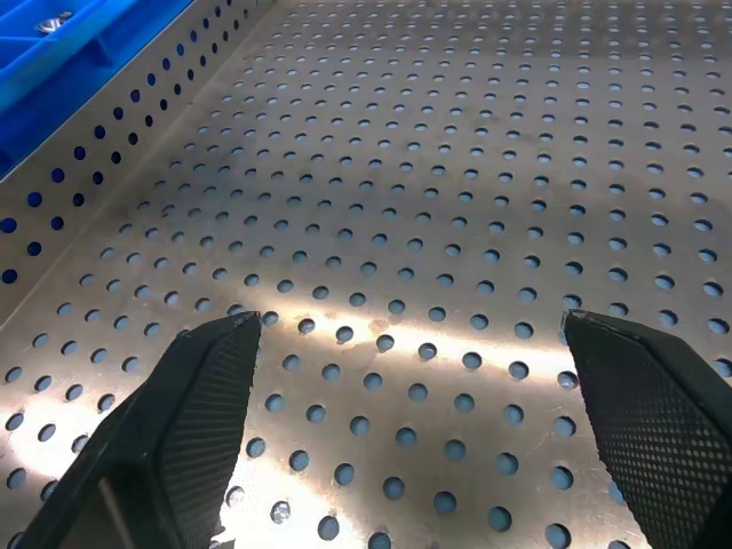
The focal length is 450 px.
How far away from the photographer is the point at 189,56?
27.8 centimetres

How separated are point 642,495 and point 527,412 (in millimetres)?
78

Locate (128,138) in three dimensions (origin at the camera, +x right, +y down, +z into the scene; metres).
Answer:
(-0.126, -0.075, 0.249)

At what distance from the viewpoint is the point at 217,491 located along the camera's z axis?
75 millimetres

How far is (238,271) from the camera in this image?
0.201 meters

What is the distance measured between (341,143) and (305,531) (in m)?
0.182

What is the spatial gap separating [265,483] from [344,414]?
34 mm

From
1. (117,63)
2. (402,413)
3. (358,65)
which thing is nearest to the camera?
(402,413)

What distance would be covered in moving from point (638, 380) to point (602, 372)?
0.037ft

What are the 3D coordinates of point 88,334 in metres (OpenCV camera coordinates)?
(-0.114, 0.025, 0.191)

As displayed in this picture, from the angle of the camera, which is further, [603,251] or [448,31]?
[448,31]

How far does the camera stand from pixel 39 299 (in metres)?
0.206

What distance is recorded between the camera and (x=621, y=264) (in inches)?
7.03

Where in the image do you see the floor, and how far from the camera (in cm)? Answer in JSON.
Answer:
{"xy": [412, 229], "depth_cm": 20.2}

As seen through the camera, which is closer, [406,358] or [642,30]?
[406,358]

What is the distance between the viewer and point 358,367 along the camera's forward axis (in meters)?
0.167

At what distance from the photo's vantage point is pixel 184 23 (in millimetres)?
270

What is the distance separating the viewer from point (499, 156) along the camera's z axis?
22.2 centimetres
